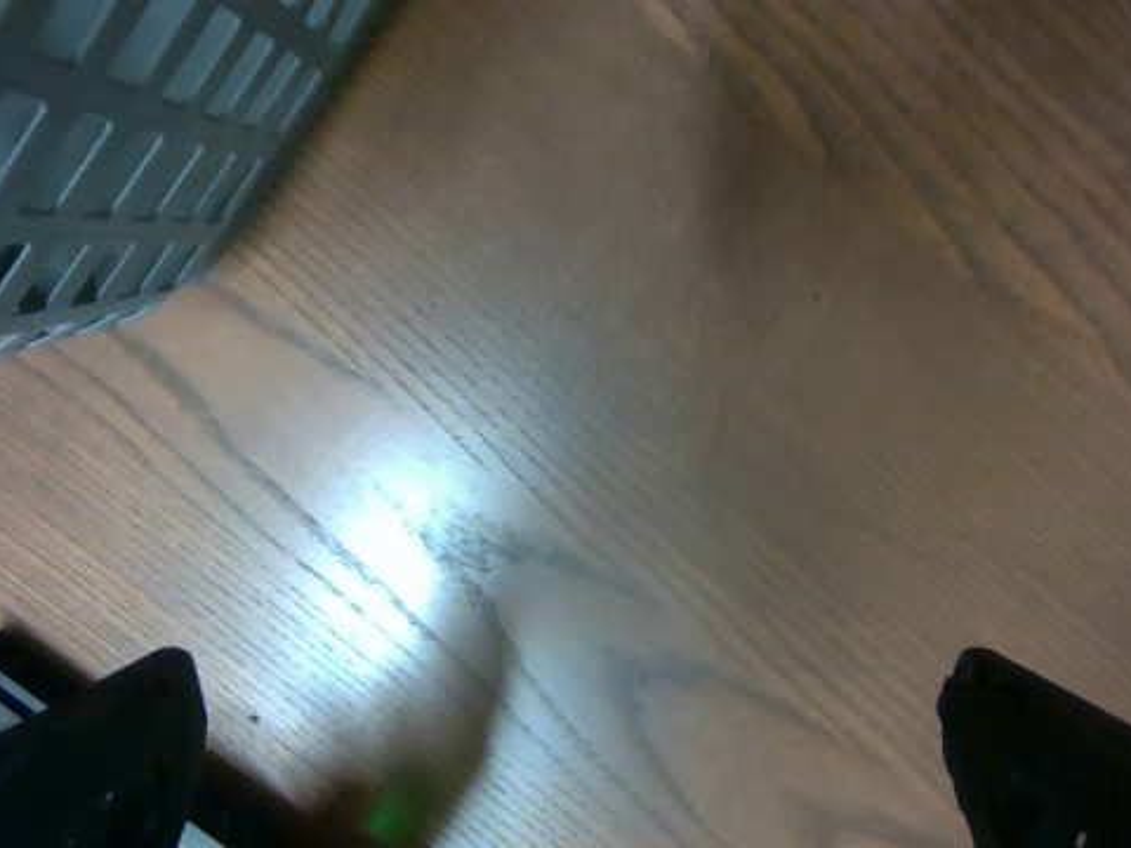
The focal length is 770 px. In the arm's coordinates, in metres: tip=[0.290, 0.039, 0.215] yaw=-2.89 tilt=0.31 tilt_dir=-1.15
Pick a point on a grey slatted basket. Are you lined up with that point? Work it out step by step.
Grey slatted basket: at (53, 140)
Going straight down, the gripper lands at: (591, 425)
Offset right in the image ≈ -0.116 m
Offset up in the image ≈ 0.084 m
Image right, in the arm's axes = (cos(yaw), sin(yaw)) = (cos(-2.89), sin(-2.89)) = (-0.969, -0.249)
Image up, in the arm's axes = (-sin(yaw), cos(yaw)) = (0.249, -0.969)
Move = offset right · image right + offset up · image up = -0.116 · (-0.969, -0.249) + 0.084 · (0.249, -0.969) = (0.133, -0.053) m
New position = tip + move = (0.290, 0.039) + (0.133, -0.053) = (0.423, -0.014) m
Length of the move = √(0.133² + (-0.053)²) = 0.143 m
Lined up (within 0.02 m)? 0.143 ≥ 0.02, so no
